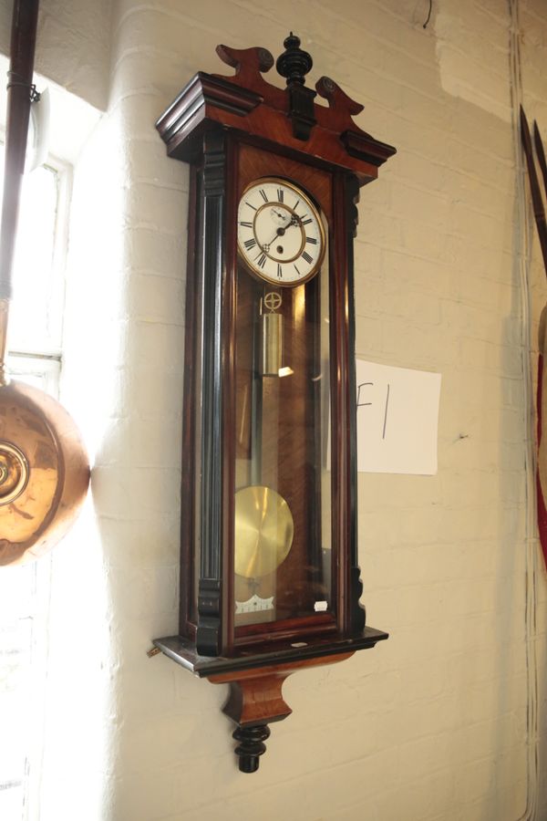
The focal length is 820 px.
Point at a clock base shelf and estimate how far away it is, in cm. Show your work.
Position in the image: (262, 680)
Endpoints: (194, 673), (387, 635)
Size in pixels = sqrt((387 - 194)^2 + (673 - 635)^2) = 197 px
Real size: about 30.7 cm
Distance from the camera = focal length * real size / size in pixels = 820 * 30.7 / 197 = 127.8 cm
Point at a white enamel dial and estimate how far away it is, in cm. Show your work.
Position in the image: (279, 232)
Endpoints: (261, 180), (298, 284)
Size in pixels = sqrt((298 - 261)^2 + (284 - 180)^2) = 110 px
Real size: about 17.8 cm
Distance from the camera = focal length * real size / size in pixels = 820 * 17.8 / 110 = 132.7 cm
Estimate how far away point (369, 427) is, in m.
1.566
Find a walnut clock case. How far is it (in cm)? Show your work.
Position in the image: (269, 384)
Endpoints: (252, 767), (291, 34)
Size in pixels = sqrt((291 - 252)^2 + (767 - 34)^2) = 734 px
Real size: about 116.5 cm
Distance from the camera = focal length * real size / size in pixels = 820 * 116.5 / 734 = 130.1 cm
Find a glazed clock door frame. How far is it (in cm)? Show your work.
Position in the image: (221, 389)
Endpoints: (253, 640), (261, 144)
Size in pixels = sqrt((261 - 253)^2 + (640 - 144)^2) = 496 px
Real size: about 76.4 cm
Distance from the camera = focal length * real size / size in pixels = 820 * 76.4 / 496 = 126.3 cm
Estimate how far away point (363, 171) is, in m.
1.394
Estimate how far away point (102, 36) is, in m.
1.416
